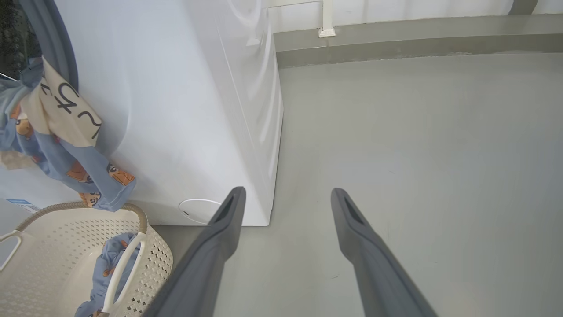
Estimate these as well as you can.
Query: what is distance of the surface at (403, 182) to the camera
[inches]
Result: 17.7 inches.
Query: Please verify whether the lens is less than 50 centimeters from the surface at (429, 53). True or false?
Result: False.
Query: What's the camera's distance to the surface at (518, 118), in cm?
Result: 51.4 centimeters.
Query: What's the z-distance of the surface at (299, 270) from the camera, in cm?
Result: 36.5 centimeters.
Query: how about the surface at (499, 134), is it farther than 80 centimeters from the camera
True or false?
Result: False.
